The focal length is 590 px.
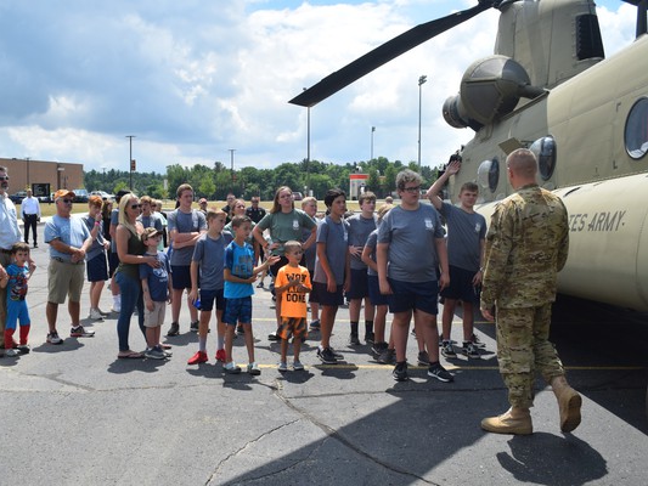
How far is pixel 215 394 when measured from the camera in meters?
4.96

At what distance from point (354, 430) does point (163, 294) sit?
283cm

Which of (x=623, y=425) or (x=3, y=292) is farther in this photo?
(x=3, y=292)

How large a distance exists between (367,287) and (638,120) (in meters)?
3.34

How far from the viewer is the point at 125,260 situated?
5997mm

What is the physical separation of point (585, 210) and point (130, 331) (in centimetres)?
554

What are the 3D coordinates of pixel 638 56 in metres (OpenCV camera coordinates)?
(2.76, -1.64, 5.13)

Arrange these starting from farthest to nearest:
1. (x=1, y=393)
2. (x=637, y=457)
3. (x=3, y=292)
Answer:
(x=3, y=292) > (x=1, y=393) > (x=637, y=457)

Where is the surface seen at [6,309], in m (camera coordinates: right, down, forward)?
(-3.31, 0.69, 6.21)

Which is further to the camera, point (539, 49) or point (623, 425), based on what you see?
point (539, 49)

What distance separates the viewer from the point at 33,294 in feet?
33.5

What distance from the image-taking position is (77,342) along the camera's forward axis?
270 inches

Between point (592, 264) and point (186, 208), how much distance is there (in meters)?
4.73

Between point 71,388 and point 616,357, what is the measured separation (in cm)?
529

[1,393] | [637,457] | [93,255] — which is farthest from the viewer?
[93,255]

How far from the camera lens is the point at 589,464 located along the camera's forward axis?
3.56 meters

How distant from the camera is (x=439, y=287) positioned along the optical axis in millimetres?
5792

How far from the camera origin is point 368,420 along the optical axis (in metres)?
4.35

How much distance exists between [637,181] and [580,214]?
52cm

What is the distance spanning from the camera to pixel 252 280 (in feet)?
18.4

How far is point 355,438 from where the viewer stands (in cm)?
402

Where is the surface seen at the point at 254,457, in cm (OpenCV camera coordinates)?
(-43, 134, 371)

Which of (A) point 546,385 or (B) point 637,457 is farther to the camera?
(A) point 546,385
